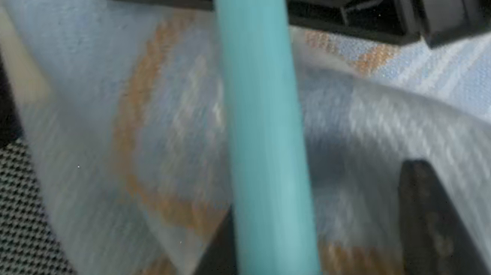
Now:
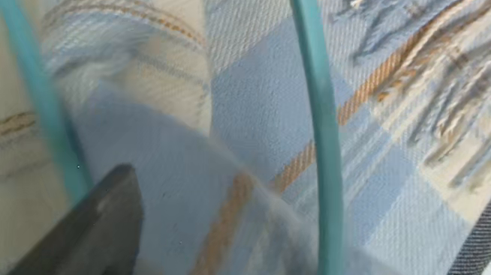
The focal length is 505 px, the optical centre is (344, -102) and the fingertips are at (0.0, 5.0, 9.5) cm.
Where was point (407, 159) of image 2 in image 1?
out of view
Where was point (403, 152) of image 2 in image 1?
out of view
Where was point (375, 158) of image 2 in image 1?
[476, 46]
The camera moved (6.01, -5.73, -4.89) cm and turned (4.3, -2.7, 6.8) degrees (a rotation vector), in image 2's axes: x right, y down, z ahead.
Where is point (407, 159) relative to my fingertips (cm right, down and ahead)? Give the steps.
In image 1: out of view, so can't triangulate
Estimated depth: about 26.8 cm
Right of the camera: about 3.3 cm
Down from the camera: about 13.0 cm
Offset = (right, down, depth) - fingertips = (3.3, 13.0, 26.8) - (0.0, 5.0, 9.5) = (3.3, 8.0, 17.3) cm
Between the fingers? no
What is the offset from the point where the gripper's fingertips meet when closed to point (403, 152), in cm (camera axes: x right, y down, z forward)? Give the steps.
In image 1: out of view, so can't triangulate
Estimated depth: about 26.9 cm
Right of the camera: about 3.2 cm
Down from the camera: about 12.7 cm
Offset = (right, down, depth) - fingertips = (3.2, 12.7, 26.9) - (0.0, 5.0, 9.5) = (3.2, 7.7, 17.4) cm
Between the fingers? no
